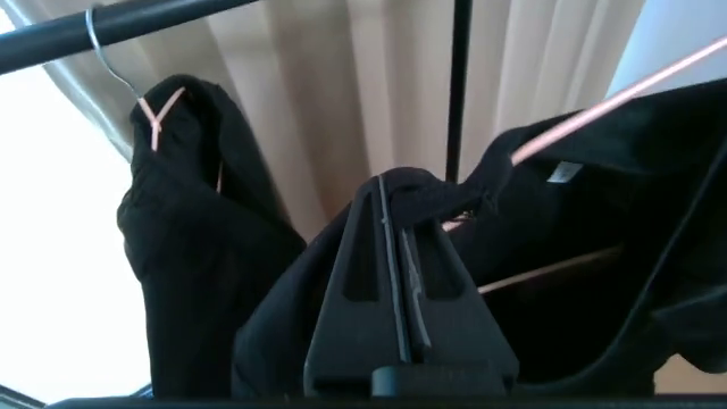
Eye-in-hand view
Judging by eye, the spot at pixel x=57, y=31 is 10.8 in from the camera.
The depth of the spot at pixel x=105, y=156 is 24.3 in.
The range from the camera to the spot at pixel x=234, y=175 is 16.9 in.
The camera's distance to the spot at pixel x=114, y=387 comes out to 43.6 in.
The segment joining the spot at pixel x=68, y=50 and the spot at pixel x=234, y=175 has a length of 7.4 in.
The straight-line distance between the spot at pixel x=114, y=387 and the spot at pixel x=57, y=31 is 47.3 in.
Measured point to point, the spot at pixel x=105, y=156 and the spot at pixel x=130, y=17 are 16.4 in apart.
